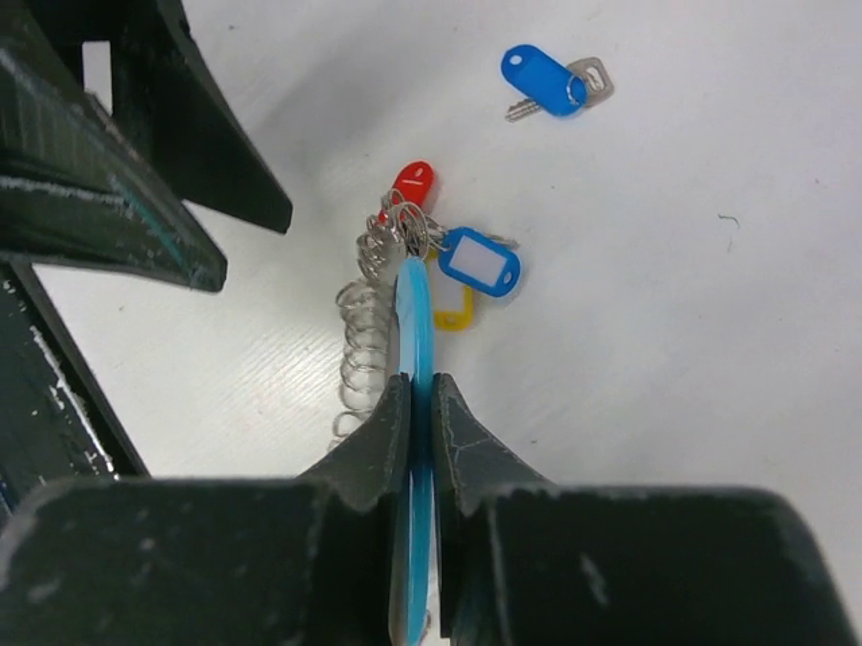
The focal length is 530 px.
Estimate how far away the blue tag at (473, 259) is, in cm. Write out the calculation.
True size ≈ 3.9 cm
Opposite edges: (444, 244), (517, 281)
Apparent size = √((517 − 444)² + (281 − 244)²) = 82 px
Distance = focal length × true size ÷ apparent size = 530 × 3.9 ÷ 82 = 25.2 cm
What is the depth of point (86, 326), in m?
0.289
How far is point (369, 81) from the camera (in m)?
0.278
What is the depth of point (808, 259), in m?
0.234
